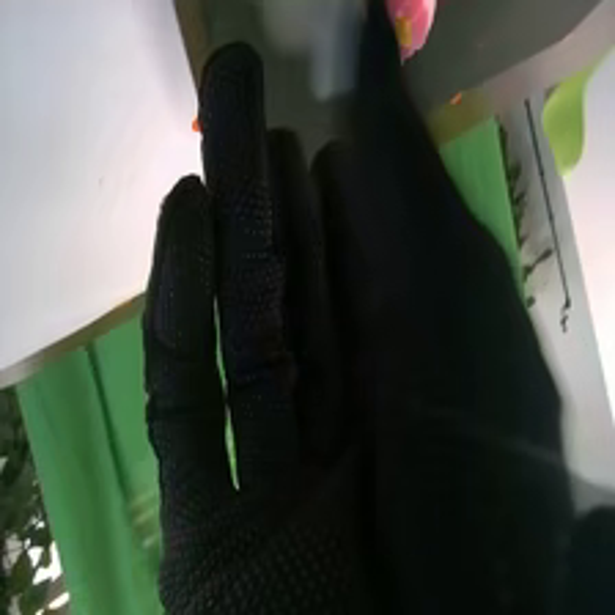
Question: please estimate depth for the surface at [28, 388]
I need it in cm. Format: JSON
Answer: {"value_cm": 113.2}

Question: How far do you reckon the surface at [528, 59] is from the surface at [80, 297] (cm)? Format: JSON
Answer: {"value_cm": 51.8}

Question: ok so the surface at [64, 517] and the surface at [534, 160], which one is further away from the camera in this shot
Format: JSON
Answer: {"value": "surface at [534, 160]"}

Question: What's the 3D distance the surface at [59, 506] to the surface at [64, 517] (cm)? Format: JSON
Answer: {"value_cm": 3.0}

Question: Which is the far one, the surface at [80, 297] or the surface at [528, 59]? Format: JSON
Answer: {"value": "surface at [528, 59]"}

Question: how far away is the surface at [59, 506] from the camera in this shot
I need it in cm. Format: JSON
Answer: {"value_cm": 112.9}

